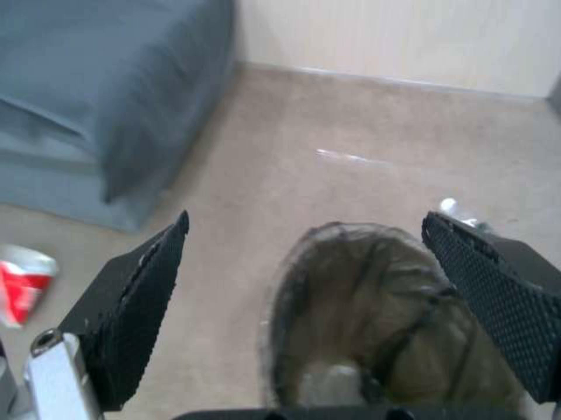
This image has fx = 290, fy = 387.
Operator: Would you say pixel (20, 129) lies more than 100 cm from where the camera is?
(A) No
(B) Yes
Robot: A
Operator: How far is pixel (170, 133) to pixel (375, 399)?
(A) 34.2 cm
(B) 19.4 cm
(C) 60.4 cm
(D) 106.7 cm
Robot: C
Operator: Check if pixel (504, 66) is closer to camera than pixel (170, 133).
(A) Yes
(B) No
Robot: B
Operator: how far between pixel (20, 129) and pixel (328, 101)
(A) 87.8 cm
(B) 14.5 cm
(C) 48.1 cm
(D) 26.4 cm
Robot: A
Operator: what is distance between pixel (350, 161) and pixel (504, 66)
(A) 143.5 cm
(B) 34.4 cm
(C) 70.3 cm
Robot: C
